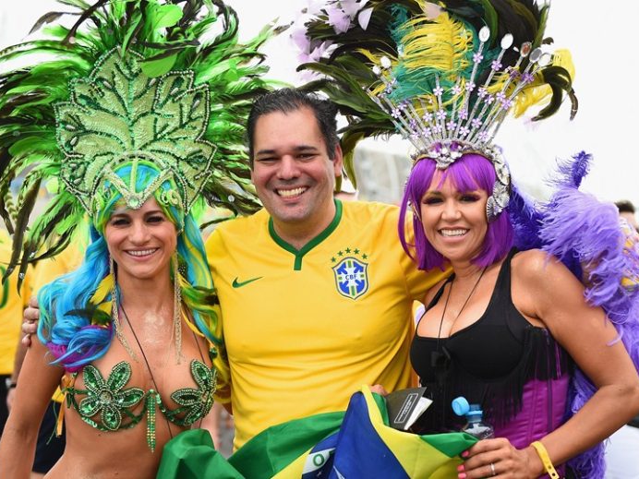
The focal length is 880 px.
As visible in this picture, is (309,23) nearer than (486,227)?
No

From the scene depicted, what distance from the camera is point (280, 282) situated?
3148 millimetres

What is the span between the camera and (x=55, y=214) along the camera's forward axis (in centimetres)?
339

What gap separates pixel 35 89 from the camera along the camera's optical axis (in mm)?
3155

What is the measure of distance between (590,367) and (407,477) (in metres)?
0.68

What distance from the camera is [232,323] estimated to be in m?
3.14

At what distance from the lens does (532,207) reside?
2906 mm

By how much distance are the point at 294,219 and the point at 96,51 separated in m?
0.92

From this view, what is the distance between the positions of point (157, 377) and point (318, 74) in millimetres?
1351

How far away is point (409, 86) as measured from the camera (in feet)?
10.2

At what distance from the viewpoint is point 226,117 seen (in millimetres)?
3395

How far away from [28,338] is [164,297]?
0.48 meters

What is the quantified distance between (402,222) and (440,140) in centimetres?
35

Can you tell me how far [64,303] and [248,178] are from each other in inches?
38.3

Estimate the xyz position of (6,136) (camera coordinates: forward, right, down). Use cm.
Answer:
(320, -112, -37)

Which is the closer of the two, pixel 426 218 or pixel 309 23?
pixel 426 218

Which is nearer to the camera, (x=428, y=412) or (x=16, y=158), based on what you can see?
(x=428, y=412)

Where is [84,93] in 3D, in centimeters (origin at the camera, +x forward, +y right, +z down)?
(312, -82, -51)

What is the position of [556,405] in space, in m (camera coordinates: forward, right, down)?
(2.69, 0.74, 0.52)

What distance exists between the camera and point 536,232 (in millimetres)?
2903

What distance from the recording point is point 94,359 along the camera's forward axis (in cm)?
287
